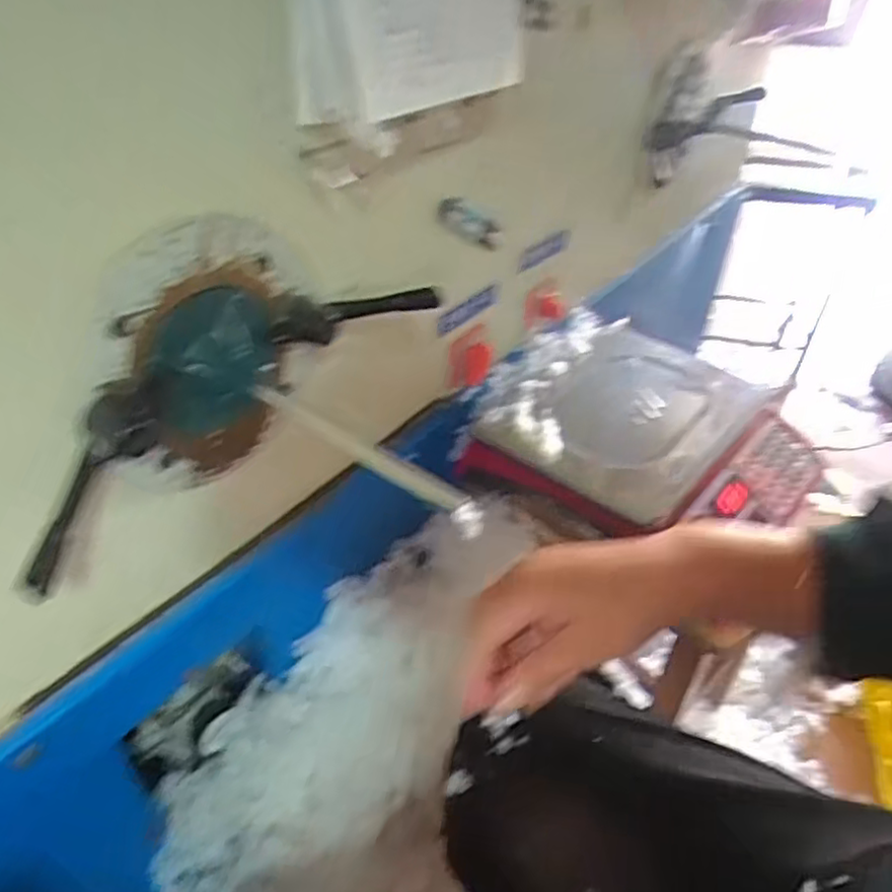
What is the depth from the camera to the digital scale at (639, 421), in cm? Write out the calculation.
Opposite edges: (488, 378), (802, 506)
True span across the line of sight ≈ 39.2 cm
Span in pixels = √((802 - 488)² + (506 - 378)²) = 339 px
Focal length ≈ 690 px
Distance = focal length × true span / span in pixels = 690 × 39.2 / 339 = 79.8 cm
